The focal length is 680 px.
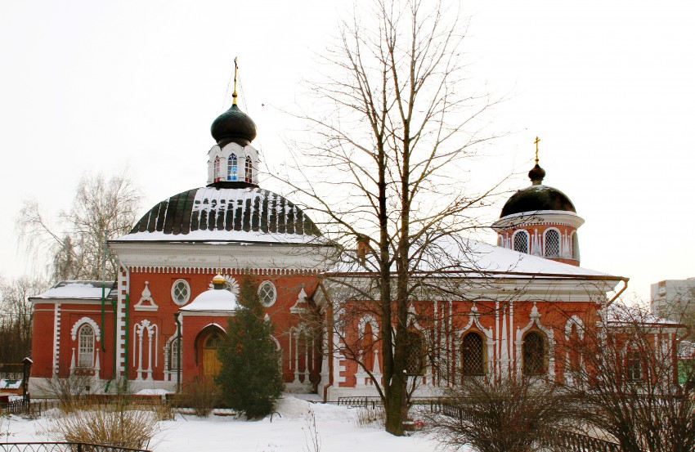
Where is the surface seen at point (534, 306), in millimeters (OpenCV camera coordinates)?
(6016, 2606, 21734)

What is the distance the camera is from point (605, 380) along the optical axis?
7.85 meters

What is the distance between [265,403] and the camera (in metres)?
16.6

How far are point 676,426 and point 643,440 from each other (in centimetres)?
58

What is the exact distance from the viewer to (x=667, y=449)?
741 cm

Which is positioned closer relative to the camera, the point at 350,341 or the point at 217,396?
the point at 217,396

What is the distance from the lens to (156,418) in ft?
39.0

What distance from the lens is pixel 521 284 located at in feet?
70.0

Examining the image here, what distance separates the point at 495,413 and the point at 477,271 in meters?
3.27

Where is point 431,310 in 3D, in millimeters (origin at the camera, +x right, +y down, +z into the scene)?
(2248, 2259, 18109)

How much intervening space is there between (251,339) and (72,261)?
63.4 feet

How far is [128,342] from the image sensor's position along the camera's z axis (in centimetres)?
2452

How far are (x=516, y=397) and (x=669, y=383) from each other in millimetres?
2504

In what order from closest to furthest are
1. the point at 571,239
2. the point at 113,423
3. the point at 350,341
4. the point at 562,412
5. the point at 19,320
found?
the point at 562,412 → the point at 113,423 → the point at 350,341 → the point at 571,239 → the point at 19,320

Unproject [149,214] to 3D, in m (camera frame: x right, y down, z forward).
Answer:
(-7.58, -0.44, 25.80)

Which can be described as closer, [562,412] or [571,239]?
[562,412]

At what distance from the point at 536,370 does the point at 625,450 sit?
1337 cm

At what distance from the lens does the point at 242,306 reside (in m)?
17.7

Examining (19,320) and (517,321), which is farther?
(19,320)

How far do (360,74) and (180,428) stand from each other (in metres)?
8.56

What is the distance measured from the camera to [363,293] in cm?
1259

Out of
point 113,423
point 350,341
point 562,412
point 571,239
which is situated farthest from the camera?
point 571,239

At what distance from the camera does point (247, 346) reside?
17.0 metres
